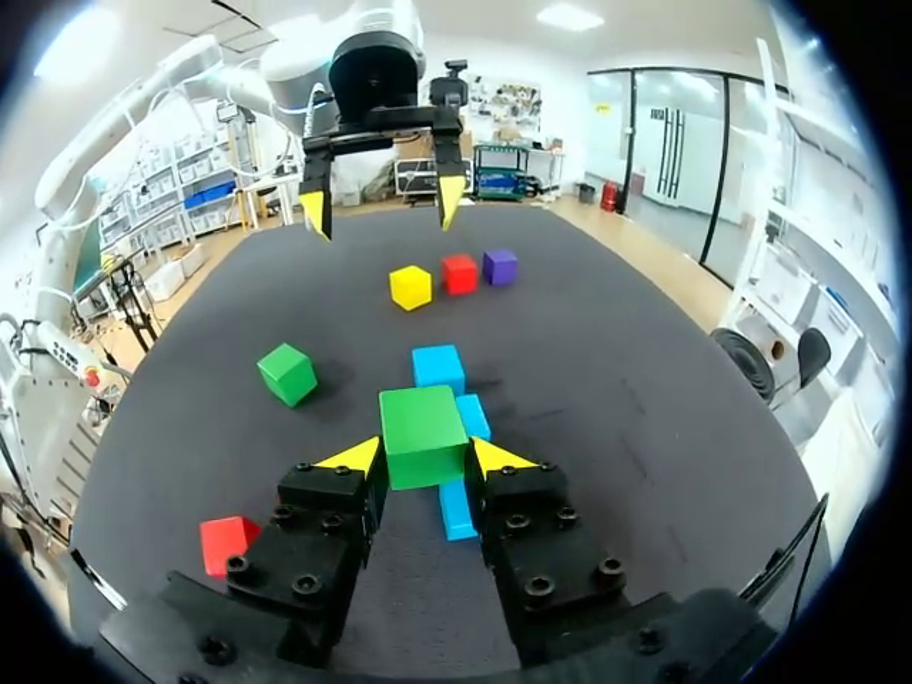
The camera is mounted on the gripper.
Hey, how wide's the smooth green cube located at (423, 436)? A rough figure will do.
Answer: approximately 3 centimetres
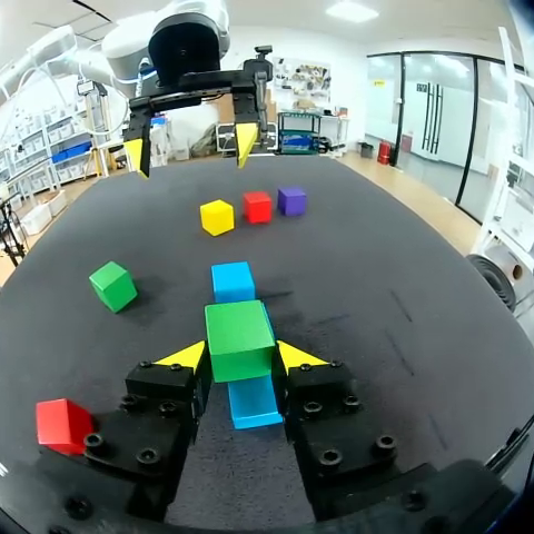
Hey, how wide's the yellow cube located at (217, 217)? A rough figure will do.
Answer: approximately 4 centimetres
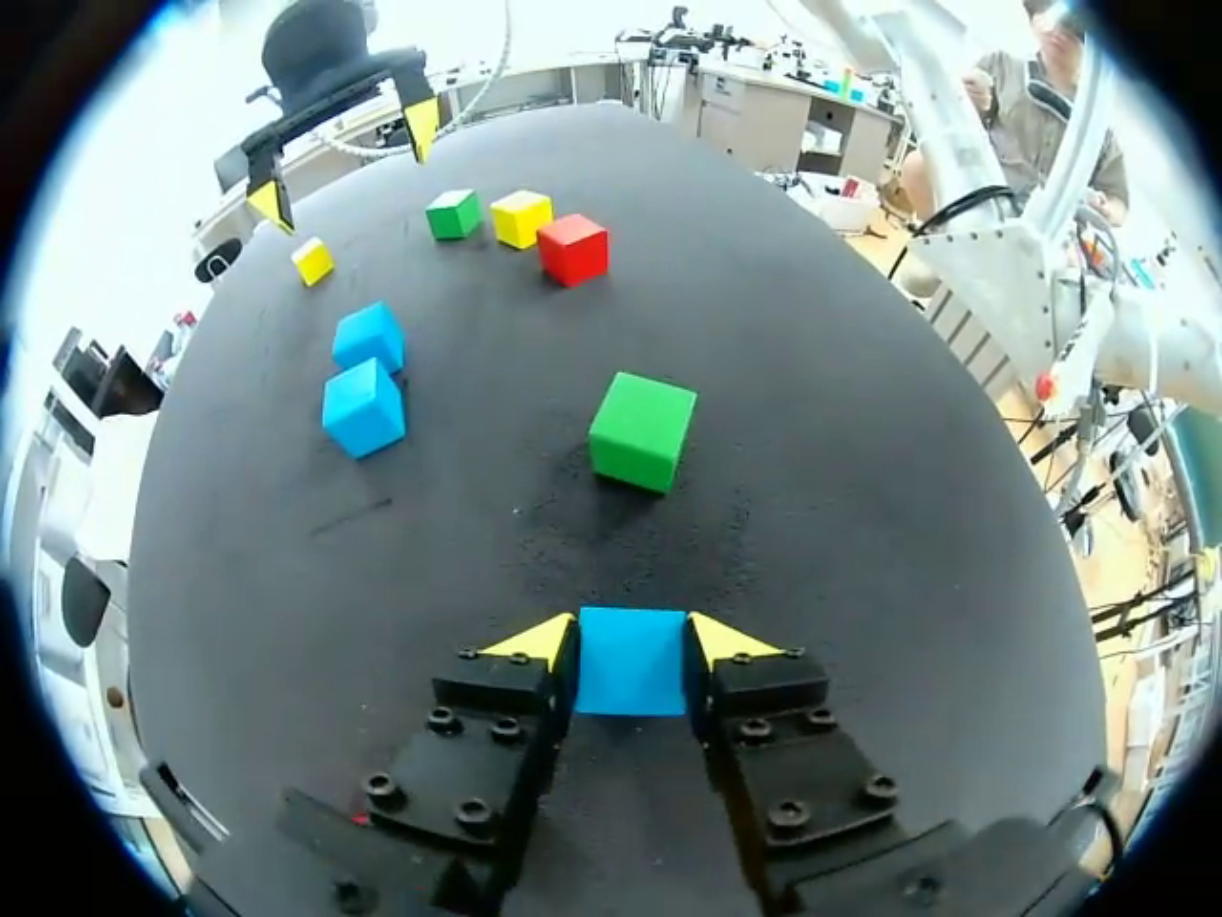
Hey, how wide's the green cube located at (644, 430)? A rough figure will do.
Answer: approximately 3 centimetres
